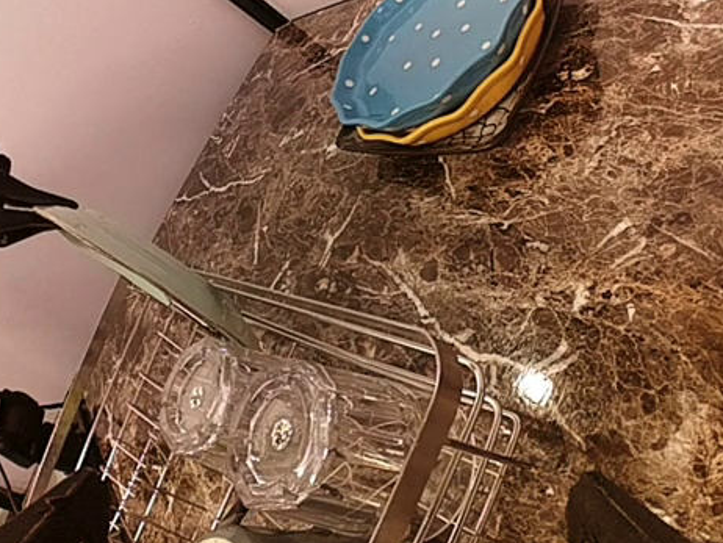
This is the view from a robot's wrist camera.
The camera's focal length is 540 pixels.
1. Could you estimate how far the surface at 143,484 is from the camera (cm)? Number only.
51
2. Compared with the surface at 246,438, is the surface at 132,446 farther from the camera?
yes
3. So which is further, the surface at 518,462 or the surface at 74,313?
surface at 74,313
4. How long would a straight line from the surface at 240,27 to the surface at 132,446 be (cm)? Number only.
72
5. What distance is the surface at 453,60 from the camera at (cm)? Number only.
36
